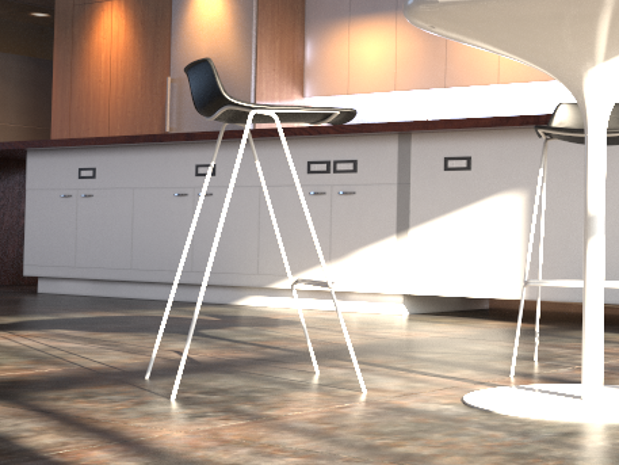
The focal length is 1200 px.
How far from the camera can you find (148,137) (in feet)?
23.4

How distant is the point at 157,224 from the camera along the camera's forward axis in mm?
7233

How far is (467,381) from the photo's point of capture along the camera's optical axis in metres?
3.26

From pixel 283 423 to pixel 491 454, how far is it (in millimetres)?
538

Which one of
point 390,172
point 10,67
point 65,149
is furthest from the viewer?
point 10,67

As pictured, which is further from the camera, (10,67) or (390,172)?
(10,67)

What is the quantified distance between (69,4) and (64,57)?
0.48 m

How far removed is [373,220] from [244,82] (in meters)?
3.84

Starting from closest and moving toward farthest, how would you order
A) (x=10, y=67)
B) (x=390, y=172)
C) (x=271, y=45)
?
(x=390, y=172) < (x=271, y=45) < (x=10, y=67)

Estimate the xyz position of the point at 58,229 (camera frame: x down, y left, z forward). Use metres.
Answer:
(-0.02, 1.54, 7.84)

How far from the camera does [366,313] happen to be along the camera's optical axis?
613 cm

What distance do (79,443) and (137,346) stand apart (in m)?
1.99

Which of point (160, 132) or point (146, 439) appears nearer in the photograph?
point (146, 439)

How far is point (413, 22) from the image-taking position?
2856mm

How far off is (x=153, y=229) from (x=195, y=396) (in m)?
4.34

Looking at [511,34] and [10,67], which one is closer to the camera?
[511,34]

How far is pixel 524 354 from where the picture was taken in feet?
13.2

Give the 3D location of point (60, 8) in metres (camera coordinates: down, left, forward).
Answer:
(-2.05, 2.24, 11.36)

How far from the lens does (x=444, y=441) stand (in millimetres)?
2308

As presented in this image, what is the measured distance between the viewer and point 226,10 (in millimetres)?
9839

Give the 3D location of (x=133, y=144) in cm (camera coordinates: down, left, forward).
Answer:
(-52, 102, 727)

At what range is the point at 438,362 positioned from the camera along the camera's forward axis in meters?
3.76

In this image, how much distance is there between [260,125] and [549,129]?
6.49 meters
